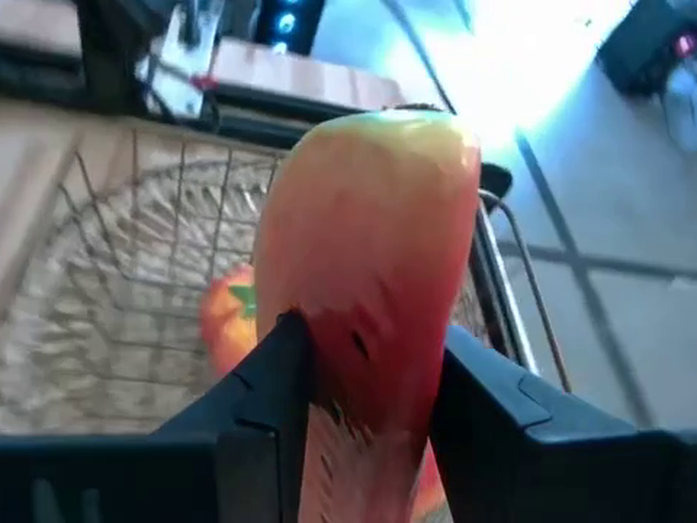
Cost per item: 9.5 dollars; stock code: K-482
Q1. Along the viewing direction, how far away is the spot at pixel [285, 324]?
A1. 9.6 cm

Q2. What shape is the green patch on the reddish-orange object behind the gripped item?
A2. Roughly star-shaped

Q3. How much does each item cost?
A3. 9.5 dollars

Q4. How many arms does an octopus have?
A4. An octopus has eight arms.

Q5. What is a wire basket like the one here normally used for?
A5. Holding or storing things

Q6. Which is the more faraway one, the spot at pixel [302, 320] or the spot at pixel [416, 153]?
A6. the spot at pixel [302, 320]

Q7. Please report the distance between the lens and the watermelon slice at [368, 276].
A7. 8.1 cm

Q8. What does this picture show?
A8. A black gripper holds a red piece that looks like a watermelon slice above a wire basket with another reddish-orange object in it.

